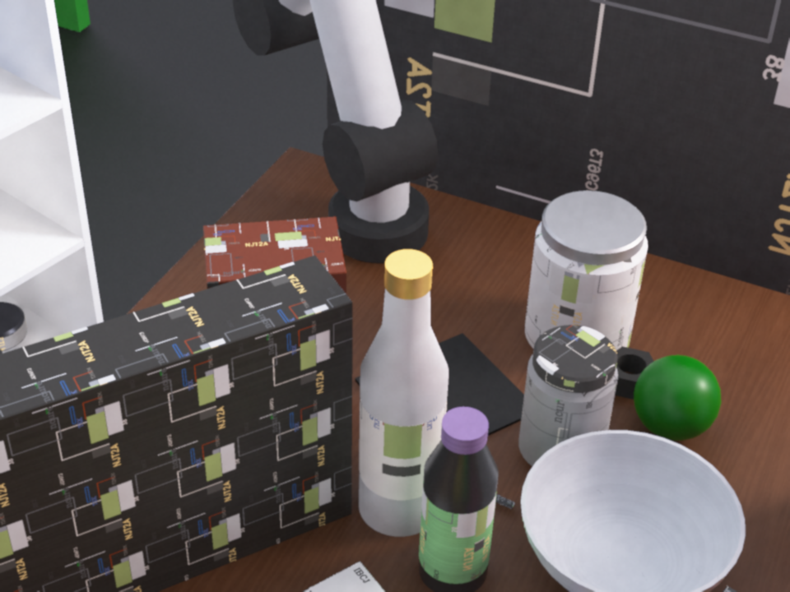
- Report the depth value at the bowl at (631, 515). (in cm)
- 98.4 cm.
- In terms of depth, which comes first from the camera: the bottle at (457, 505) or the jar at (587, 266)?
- The bottle.
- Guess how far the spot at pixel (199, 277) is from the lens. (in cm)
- 119.0 cm.
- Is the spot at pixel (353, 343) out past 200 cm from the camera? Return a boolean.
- False
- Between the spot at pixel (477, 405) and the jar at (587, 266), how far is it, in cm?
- 14.2 cm.
